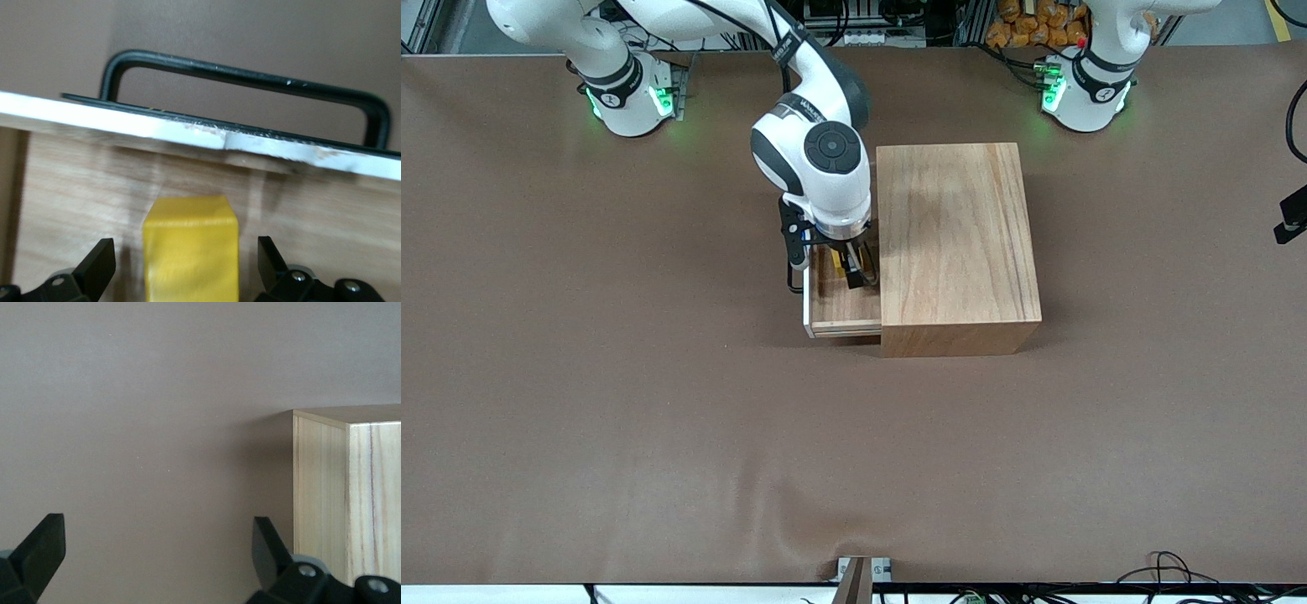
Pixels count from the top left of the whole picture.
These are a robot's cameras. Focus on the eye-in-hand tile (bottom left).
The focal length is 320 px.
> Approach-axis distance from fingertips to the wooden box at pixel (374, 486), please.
Around 0.256 metres to go.
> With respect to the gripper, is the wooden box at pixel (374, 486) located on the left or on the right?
Right, no doubt.
